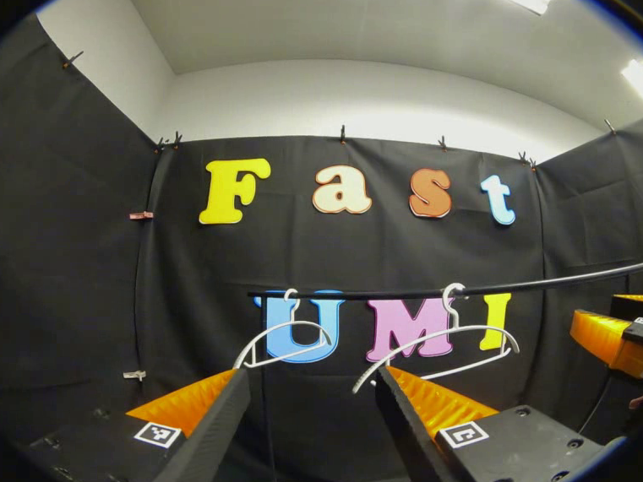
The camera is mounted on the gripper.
| shallower of the spot at pixel column 203, row 330 and the spot at pixel column 189, row 424 | spot at pixel column 189, row 424 |
| the spot at pixel column 128, row 148 depth (from camera) (inches) | 32.3 |
| viewer distance to the spot at pixel column 393, row 105 (inches) | 71.0 |
| camera range to the spot at pixel column 454, row 186 (inches) | 44.6 |
| the spot at pixel column 83, row 216 depth from viewpoint (inches) | 23.5 |
| the spot at pixel column 374, row 252 → the spot at pixel column 454, row 186 length (inches) | 21.2 |
| lens-to-spot at pixel column 374, row 252 distance (inches) | 41.3 |
